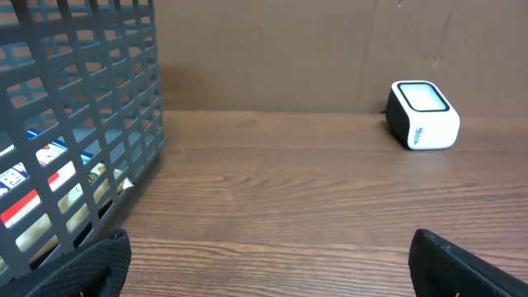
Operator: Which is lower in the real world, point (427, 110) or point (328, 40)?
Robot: point (427, 110)
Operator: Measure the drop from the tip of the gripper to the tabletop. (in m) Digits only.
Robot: 0.167
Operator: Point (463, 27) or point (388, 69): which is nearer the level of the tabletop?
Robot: point (388, 69)
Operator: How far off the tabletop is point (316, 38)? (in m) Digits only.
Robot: 0.158
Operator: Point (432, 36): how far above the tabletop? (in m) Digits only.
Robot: 0.165
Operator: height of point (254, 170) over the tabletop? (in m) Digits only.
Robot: 0.000
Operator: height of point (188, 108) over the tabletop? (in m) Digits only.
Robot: 0.000
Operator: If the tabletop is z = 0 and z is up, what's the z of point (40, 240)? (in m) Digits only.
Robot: 0.095
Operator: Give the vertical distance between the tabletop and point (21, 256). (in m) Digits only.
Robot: 0.095
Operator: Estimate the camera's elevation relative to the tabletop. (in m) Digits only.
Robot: 0.245
